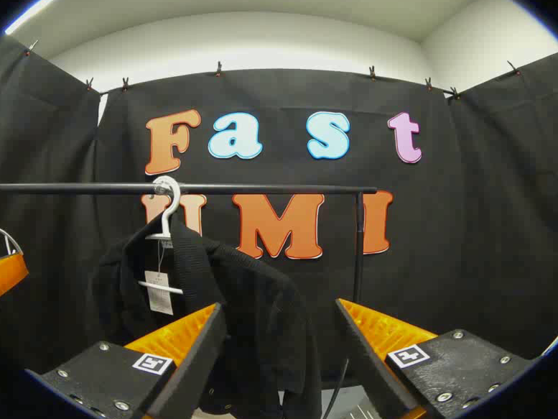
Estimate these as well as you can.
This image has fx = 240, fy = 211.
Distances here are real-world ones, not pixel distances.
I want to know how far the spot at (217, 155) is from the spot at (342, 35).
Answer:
It comes to 125.5 centimetres.
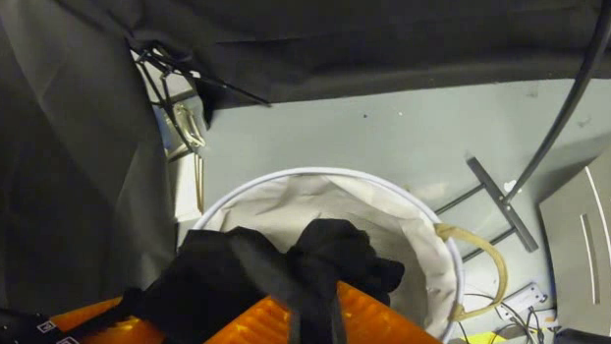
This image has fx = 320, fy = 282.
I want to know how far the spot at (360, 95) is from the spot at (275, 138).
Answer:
It comes to 35.1 centimetres.
